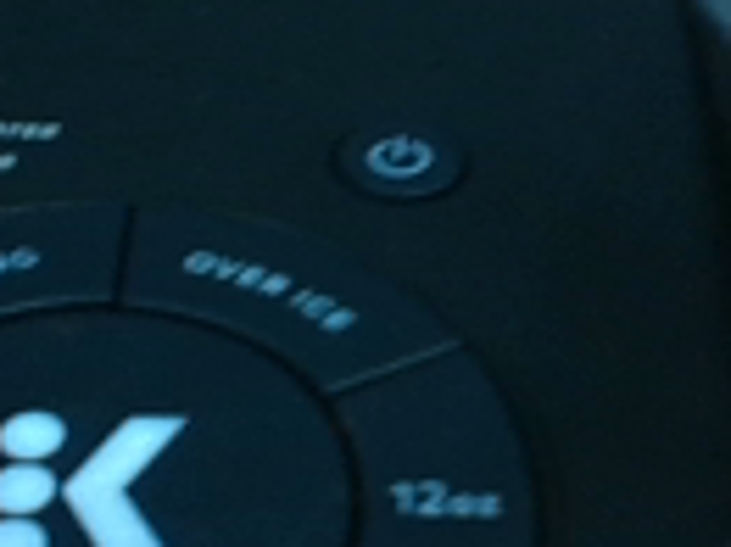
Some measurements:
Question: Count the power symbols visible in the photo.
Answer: There is one power symbol visible.

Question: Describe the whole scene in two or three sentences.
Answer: This is a blurry close-up of a dark appliance's control panel with a bluish tint. A ring of buttons, including ones marked "OVER ICE" and "12oz", curves around a large round center bearing a pale K-shaped logo with dots. A separate round power button sits above and to the right of the ring.

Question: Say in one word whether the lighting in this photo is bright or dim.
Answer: Dim

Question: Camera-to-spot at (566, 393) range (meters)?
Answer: Roughly 0.143 m from the viewpoint.

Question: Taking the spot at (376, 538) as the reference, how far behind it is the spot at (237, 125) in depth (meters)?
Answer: That's about 0.030 m.

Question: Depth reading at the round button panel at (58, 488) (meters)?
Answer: Roughly 0.134 m from the viewpoint.

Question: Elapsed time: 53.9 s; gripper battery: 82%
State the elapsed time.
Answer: The elapsed time is 53.9 s.

